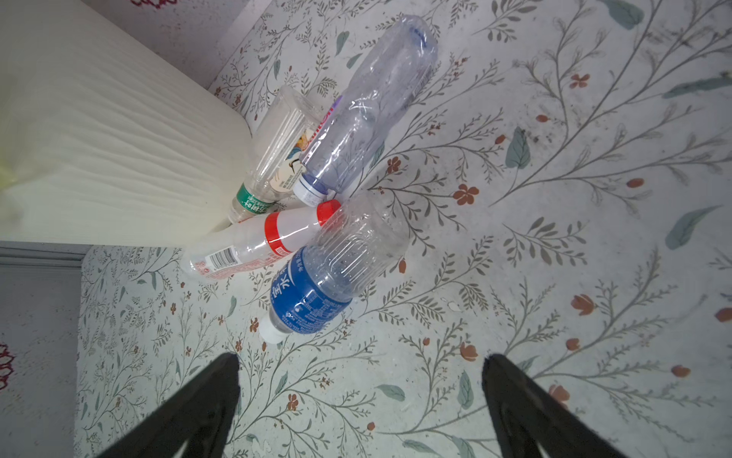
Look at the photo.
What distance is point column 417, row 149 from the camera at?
That's 24.6 cm.
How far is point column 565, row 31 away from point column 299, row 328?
Somewhere around 31.0 cm.
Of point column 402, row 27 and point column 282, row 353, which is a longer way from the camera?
The more distant is point column 282, row 353.
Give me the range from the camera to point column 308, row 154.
Close to 24.3 cm.
